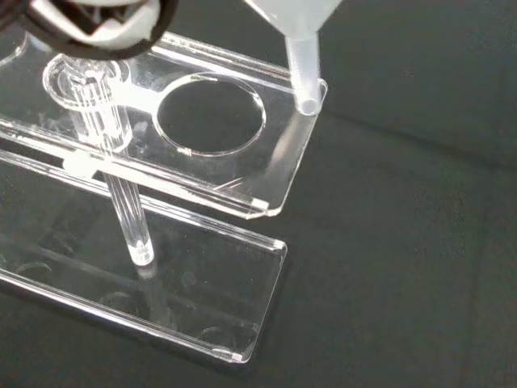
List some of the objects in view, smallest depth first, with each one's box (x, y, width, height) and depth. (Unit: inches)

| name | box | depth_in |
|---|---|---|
| clear test tube | [61, 57, 93, 209] | 8.1 |
| clear acrylic rack | [0, 26, 317, 337] | 8.4 |

